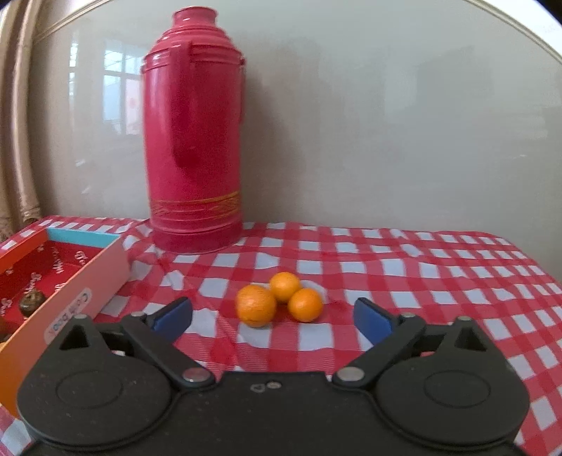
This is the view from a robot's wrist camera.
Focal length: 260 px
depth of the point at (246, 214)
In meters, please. 0.478
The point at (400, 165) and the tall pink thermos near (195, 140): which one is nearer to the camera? tall pink thermos near (195, 140)
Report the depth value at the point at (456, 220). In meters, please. 0.439
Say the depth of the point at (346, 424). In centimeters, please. 4.1
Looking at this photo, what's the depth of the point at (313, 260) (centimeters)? 34.2
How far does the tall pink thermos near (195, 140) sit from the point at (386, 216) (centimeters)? 35.3
